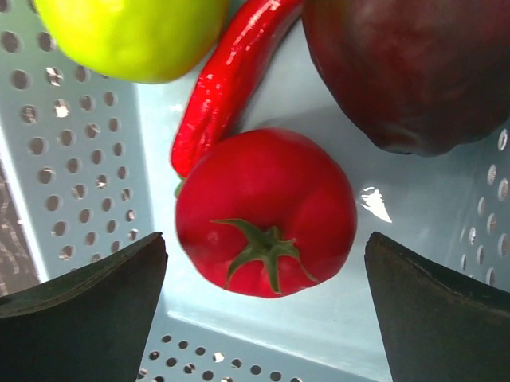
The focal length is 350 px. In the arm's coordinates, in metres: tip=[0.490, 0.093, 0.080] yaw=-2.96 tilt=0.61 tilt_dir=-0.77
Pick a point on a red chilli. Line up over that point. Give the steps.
Red chilli: pixel (229, 79)
Spot straight below the gripper: (264, 238)
Gap right in the picture ~ -0.028 m
Gap up in the picture ~ 0.063 m
Picture right, in the arm's axes = (cos(yaw), sin(yaw)) = (cos(-2.96), sin(-2.96)) = (-0.984, -0.181)
Picture up, in the arm's axes = (-sin(yaw), cos(yaw)) = (0.181, -0.984)
Move = gap right * picture right + gap up * picture up = -0.028 * (-0.984, -0.181) + 0.063 * (0.181, -0.984) = (0.039, -0.057) m
Target = tip + move = (0.490, 0.093) + (0.039, -0.057) = (0.529, 0.036) m
Length of the move = sqrt(0.039**2 + (-0.057)**2) = 0.069 m
Lined up to begin with (within 0.02 m)? 0.069 >= 0.02, so no
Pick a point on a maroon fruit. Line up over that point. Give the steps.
Maroon fruit: pixel (425, 64)
Spot straight below the gripper: (264, 238)
Gap right in the picture ~ 0.053 m
Gap up in the picture ~ 0.072 m
Picture right, in the arm's axes = (cos(yaw), sin(yaw)) = (cos(-2.96), sin(-2.96)) = (-0.984, -0.181)
Picture up, in the arm's axes = (-sin(yaw), cos(yaw)) = (0.181, -0.984)
Move = gap right * picture right + gap up * picture up = 0.053 * (-0.984, -0.181) + 0.072 * (0.181, -0.984) = (-0.039, -0.080) m
Target = tip + move = (0.490, 0.093) + (-0.039, -0.080) = (0.451, 0.013) m
Length of the move = sqrt((-0.039)**2 + (-0.080)**2) = 0.089 m
Lined up to begin with (within 0.02 m)? 0.089 >= 0.02, so no
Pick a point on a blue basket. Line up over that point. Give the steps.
Blue basket: pixel (66, 143)
Spot straight below the gripper: (264, 238)
Gap right in the picture ~ -0.109 m
Gap up in the picture ~ 0.031 m
Picture right, in the arm's axes = (cos(yaw), sin(yaw)) = (cos(-2.96), sin(-2.96)) = (-0.984, -0.181)
Picture up, in the arm's axes = (-sin(yaw), cos(yaw)) = (0.181, -0.984)
Move = gap right * picture right + gap up * picture up = -0.109 * (-0.984, -0.181) + 0.031 * (0.181, -0.984) = (0.113, -0.011) m
Target = tip + move = (0.490, 0.093) + (0.113, -0.011) = (0.603, 0.082) m
Length of the move = sqrt(0.113**2 + (-0.011)**2) = 0.114 m
Lined up to begin with (within 0.02 m)? 0.114 >= 0.02, so no
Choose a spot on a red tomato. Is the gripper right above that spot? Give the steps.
Red tomato: pixel (265, 211)
Spot straight below the gripper: (264, 238)
Gap right in the picture ~ 0.004 m
Gap up in the picture ~ 0.019 m
Picture right, in the arm's axes = (cos(yaw), sin(yaw)) = (cos(-2.96), sin(-2.96)) = (-0.984, -0.181)
Picture up, in the arm's axes = (-sin(yaw), cos(yaw)) = (0.181, -0.984)
Move = gap right * picture right + gap up * picture up = 0.004 * (-0.984, -0.181) + 0.019 * (0.181, -0.984) = (0.000, -0.019) m
Target = tip + move = (0.490, 0.093) + (0.000, -0.019) = (0.490, 0.074) m
Length of the move = sqrt(0.000**2 + (-0.019)**2) = 0.019 m
Lined up (within 0.02 m)? 0.019 < 0.02, so yes
